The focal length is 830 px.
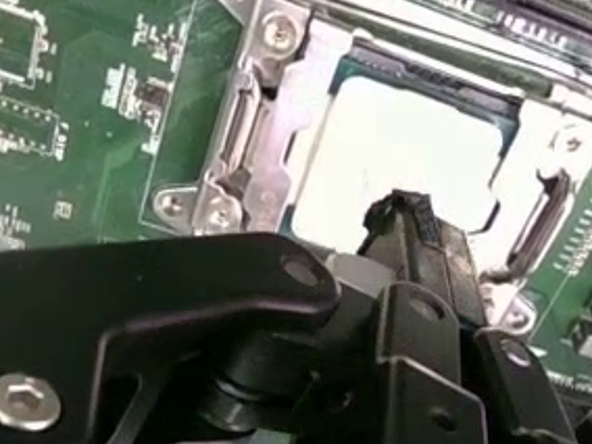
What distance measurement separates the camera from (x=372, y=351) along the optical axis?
109mm

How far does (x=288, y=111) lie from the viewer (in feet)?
0.617

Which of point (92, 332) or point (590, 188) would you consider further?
point (590, 188)

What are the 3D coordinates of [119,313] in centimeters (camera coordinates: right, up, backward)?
(-1.9, -1.0, -9.1)

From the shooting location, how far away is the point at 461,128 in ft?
0.603

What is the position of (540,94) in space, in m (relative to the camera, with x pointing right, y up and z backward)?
(0.055, 0.029, -0.187)

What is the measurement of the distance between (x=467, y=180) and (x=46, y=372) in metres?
0.131

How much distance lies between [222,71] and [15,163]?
0.058 m

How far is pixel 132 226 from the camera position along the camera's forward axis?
21.5 centimetres

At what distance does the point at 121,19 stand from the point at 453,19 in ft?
0.239

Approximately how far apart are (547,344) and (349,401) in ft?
0.436

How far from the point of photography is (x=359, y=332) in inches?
4.66

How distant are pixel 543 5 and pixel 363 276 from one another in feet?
0.264

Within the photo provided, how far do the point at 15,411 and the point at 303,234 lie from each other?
132 mm

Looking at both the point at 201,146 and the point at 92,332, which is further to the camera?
the point at 201,146

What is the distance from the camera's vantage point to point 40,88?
0.654ft

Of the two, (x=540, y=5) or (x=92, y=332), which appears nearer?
(x=92, y=332)

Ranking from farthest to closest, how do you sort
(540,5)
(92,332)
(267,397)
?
(540,5), (267,397), (92,332)

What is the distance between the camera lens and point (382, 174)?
192 millimetres

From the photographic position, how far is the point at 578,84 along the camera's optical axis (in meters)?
0.185

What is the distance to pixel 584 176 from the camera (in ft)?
0.634

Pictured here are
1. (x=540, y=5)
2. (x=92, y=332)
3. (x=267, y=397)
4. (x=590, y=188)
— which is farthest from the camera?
(x=590, y=188)

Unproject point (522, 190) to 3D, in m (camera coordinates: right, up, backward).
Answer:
(0.053, 0.007, -0.192)
